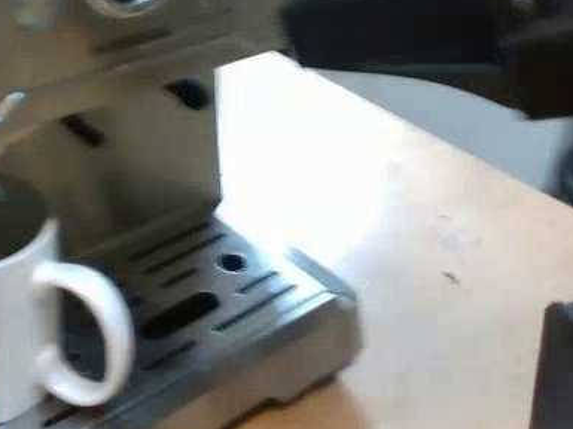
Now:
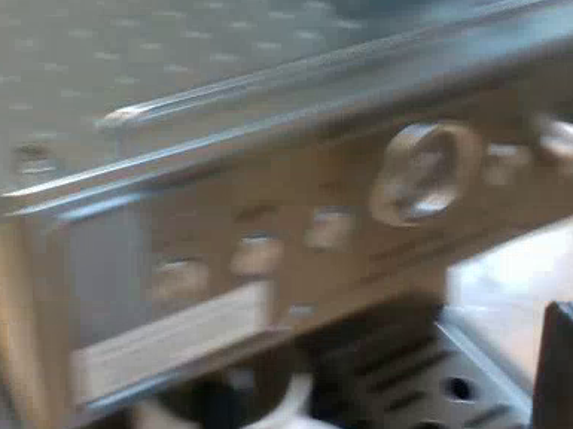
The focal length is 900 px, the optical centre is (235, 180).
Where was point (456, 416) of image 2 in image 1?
[227, 285]
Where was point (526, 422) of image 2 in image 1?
[293, 283]
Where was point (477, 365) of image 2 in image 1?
[249, 242]
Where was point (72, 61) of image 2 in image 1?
out of view
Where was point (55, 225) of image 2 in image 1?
out of view
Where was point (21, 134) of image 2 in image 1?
out of view
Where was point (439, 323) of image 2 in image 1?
[214, 214]
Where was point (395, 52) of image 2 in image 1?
out of view
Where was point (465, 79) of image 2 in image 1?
out of view
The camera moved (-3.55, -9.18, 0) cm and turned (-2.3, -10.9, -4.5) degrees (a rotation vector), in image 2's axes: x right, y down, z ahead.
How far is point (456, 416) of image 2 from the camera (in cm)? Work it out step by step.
In image 1: (227, 285)
Lens distortion: small
With the camera's turn undone = (227, 285) rotated by (2.3, 10.9, 4.5) degrees = (393, 256)
Parallax in y = 256 - 416 = -160 px
Pixels from centre = 256 - 180 = 76 px
Depth = (focal length × move down - pixels from centre × move ahead) / parallax = (900 × (-9.18) - 76 × 0) / (-160) = (-8262 - 0) / (-160) = -8262 / (-160) = 51.6 cm
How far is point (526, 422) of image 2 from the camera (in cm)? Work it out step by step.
In image 1: (293, 283)
Lens distortion: small
With the camera's turn undone = (293, 283) rotated by (2.3, 10.9, 4.5) degrees = (461, 260)
Parallax in y = 260 - 422 = -162 px
Pixels from centre = 260 - 180 = 80 px
Depth = (focal length × move down - pixels from centre × move ahead) / parallax = (900 × (-9.18) - 80 × 0) / (-162) = (-8262 - 0) / (-162) = -8262 / (-162) = 51.0 cm
